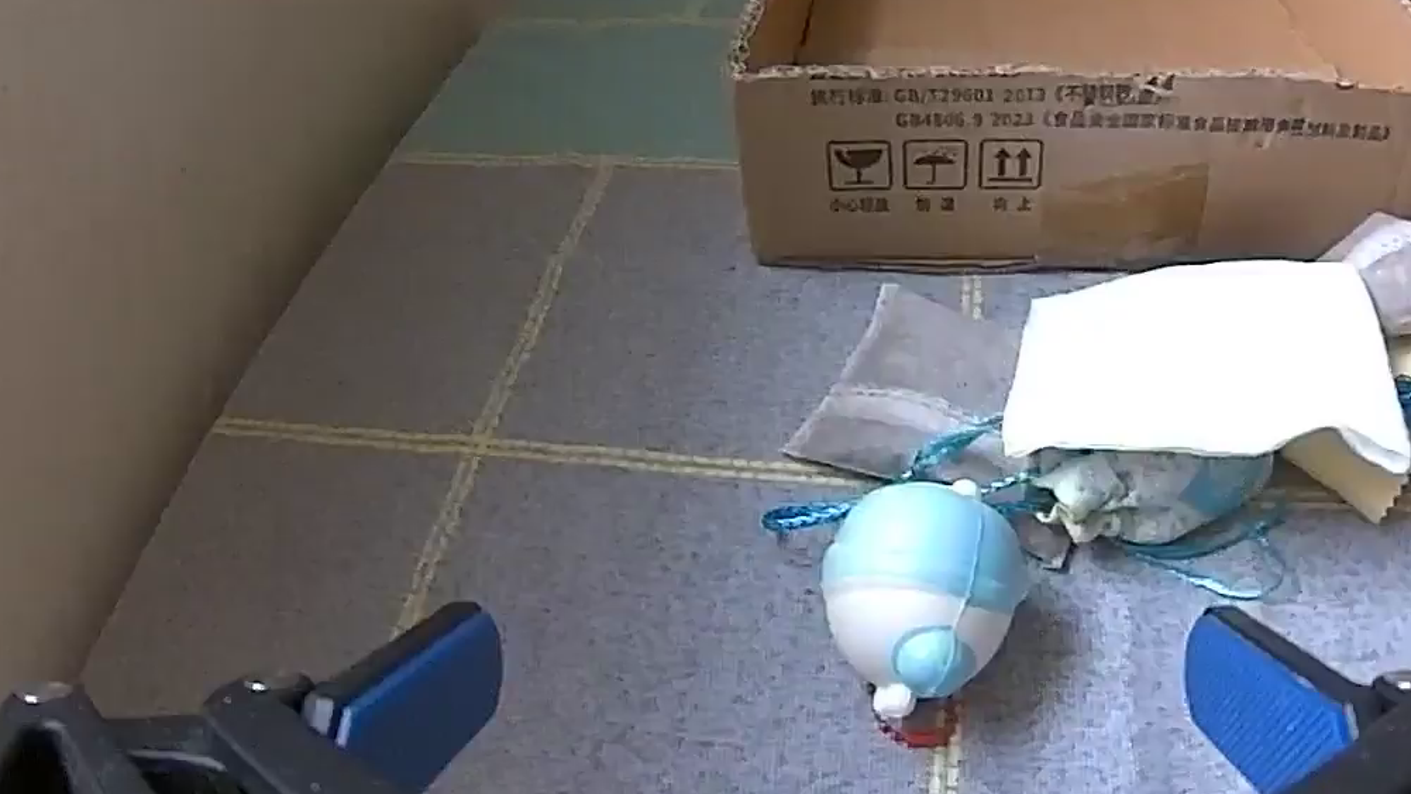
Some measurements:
1. How far is the white cloth at (1211, 357) away from the blue-and-white round toy at (922, 597)?
About 0.104 m.
2. Which is nearer to the camera, would you say: the blue-and-white round toy or the white cloth?
The blue-and-white round toy.
3. Work out how far the empty cardboard box is from the camera's viewpoint.
About 0.334 m.
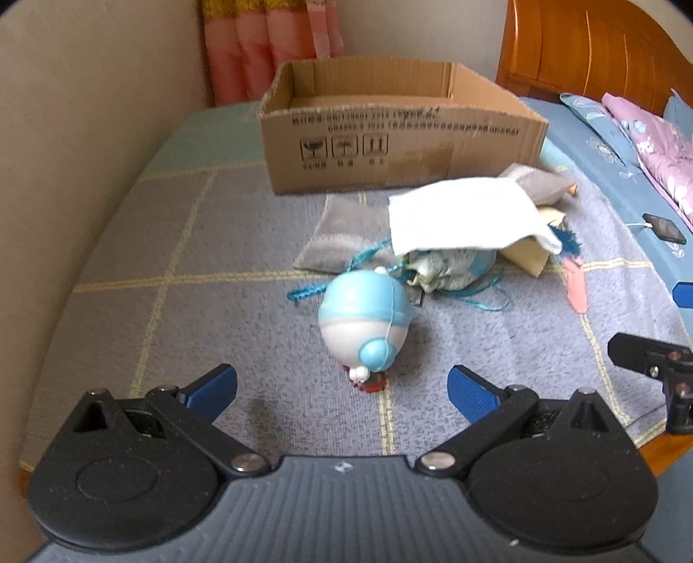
4. How far is the round blue-and-white toy at (364, 323) away from the grey checked blanket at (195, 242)?
About 0.167 m.
5. Which is nearer to the camera, would you say: the round blue-and-white toy or the grey checked blanket?
The round blue-and-white toy.
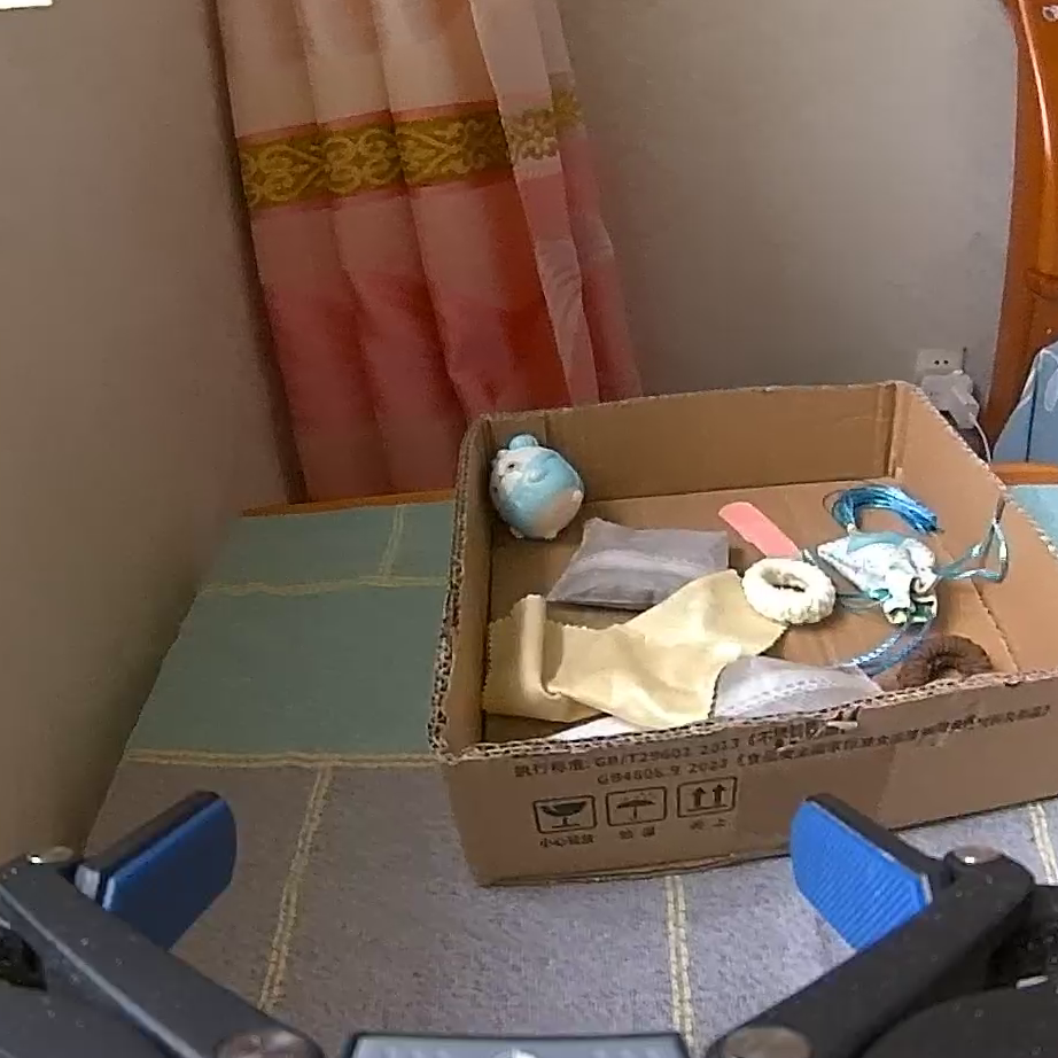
6. How far is the white scrunchie at (792, 589) away from the grey sachet at (640, 563)?
About 0.074 m.
7. Which is nearer to the camera, would you say: the open cardboard box or the white scrunchie?
The open cardboard box.
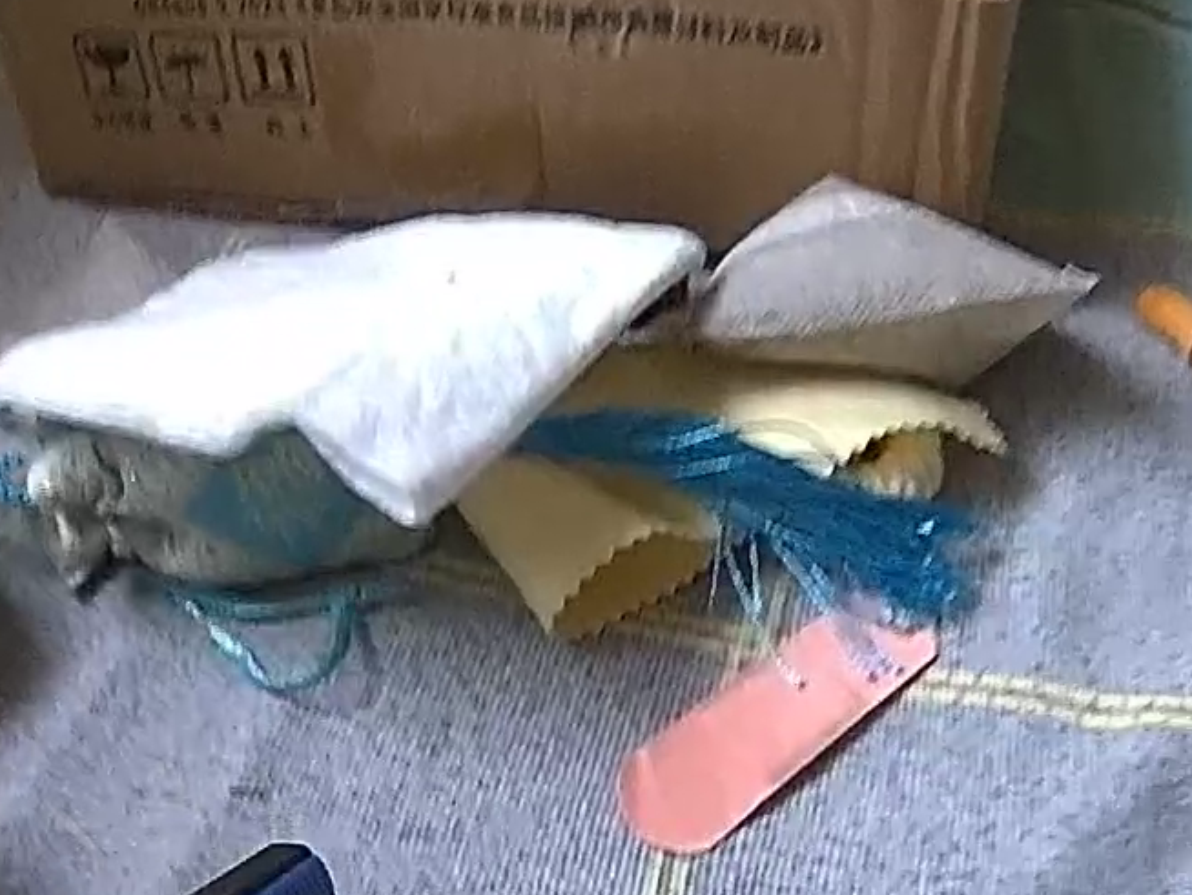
8. How far is the pink strip at (777, 735) away from the grey pouch at (875, 296)?
About 0.088 m.
9. Which is nearer to the camera, would you say: the open cardboard box or the pink strip?
The pink strip.
